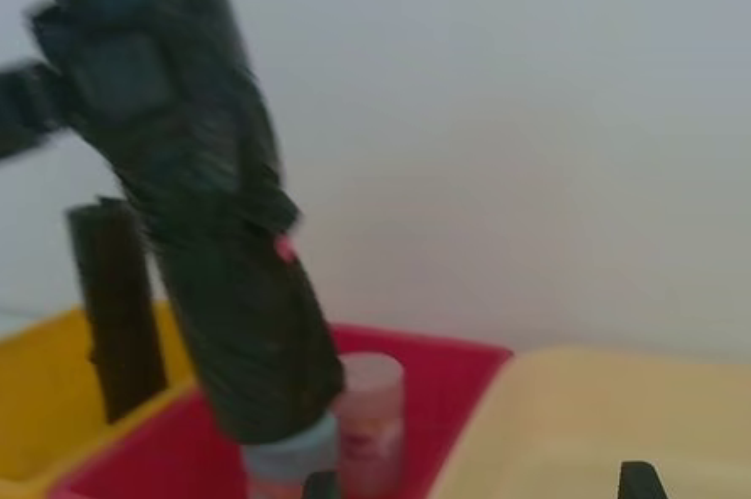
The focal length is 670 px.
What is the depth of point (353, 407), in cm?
38.9
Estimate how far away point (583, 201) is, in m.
0.479
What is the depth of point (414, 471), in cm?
44.3
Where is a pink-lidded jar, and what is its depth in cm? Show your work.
Pixel: (368, 408)
Edges: (368, 353), (368, 498)
Apparent size = 498 - 353 = 145 px
Physical size ≈ 9.0 cm
Depth = focal length × physical size / apparent size = 670 × 9.0 / 145 = 41.6 cm
